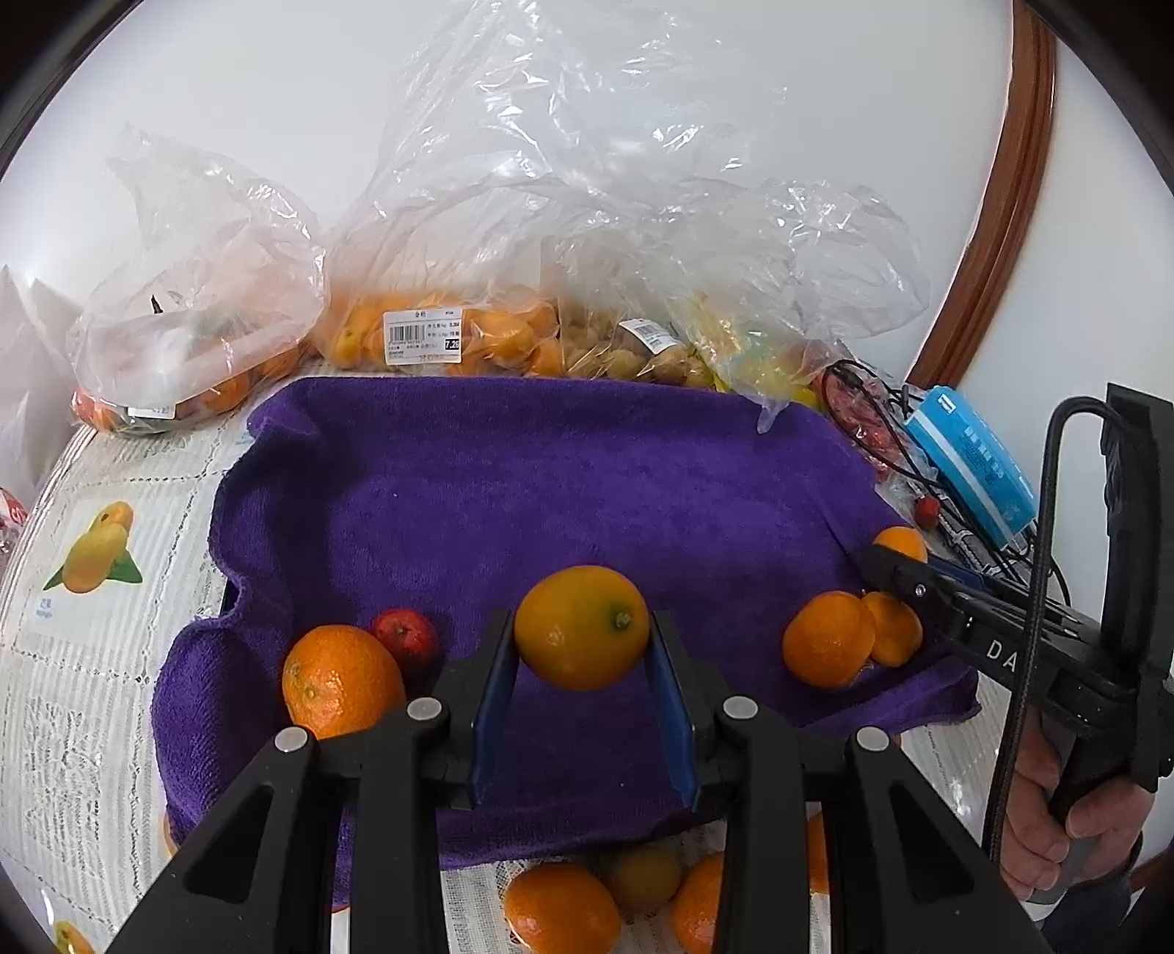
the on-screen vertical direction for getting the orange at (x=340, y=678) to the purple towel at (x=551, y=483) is up
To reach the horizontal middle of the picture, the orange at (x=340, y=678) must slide right.
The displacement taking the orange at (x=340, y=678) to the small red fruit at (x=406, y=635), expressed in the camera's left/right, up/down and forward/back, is 0.4 inches to the right, 0.2 inches up and 1.2 inches forward.
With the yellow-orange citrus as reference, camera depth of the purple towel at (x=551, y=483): farther.
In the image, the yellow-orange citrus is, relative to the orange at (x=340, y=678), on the right.
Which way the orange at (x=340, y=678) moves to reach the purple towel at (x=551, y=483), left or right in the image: right.
